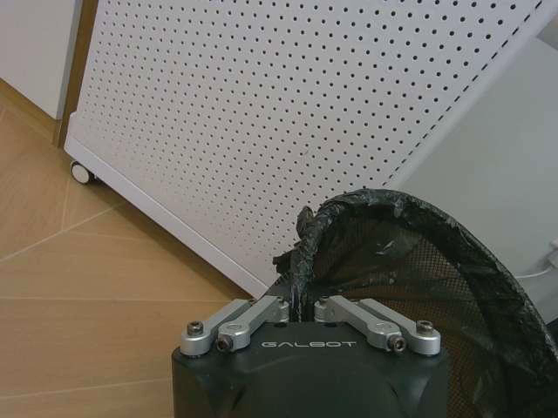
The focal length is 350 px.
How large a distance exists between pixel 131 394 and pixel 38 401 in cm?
10.8

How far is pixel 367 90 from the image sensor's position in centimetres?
43.2

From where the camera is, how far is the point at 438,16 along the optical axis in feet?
1.230

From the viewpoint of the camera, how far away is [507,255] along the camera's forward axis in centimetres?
95.0

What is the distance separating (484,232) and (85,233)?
0.982m

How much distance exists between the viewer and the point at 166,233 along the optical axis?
723mm

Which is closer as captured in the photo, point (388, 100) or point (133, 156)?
point (388, 100)

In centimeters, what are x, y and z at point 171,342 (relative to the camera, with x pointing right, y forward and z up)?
(-18.0, 56.0, -21.2)

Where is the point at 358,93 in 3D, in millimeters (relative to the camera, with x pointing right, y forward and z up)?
(99, 437, 153)

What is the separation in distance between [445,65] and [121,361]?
586 millimetres

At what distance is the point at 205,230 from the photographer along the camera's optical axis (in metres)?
0.619

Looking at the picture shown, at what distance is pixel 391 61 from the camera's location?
40.9 cm

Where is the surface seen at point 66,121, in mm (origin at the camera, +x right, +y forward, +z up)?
(-439, 696, 189)

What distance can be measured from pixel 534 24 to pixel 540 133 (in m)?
0.581

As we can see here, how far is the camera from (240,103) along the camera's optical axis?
0.502m

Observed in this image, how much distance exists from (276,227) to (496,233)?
711 millimetres

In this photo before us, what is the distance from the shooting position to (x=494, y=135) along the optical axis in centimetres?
85.2

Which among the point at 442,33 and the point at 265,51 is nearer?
the point at 442,33

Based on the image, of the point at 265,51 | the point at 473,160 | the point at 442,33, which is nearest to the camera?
the point at 442,33

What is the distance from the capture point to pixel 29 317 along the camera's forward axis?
480mm

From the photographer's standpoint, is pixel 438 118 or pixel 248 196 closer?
pixel 438 118

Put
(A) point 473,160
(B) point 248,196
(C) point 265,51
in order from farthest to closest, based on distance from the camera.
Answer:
(A) point 473,160
(B) point 248,196
(C) point 265,51

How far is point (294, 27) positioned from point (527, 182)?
0.764m
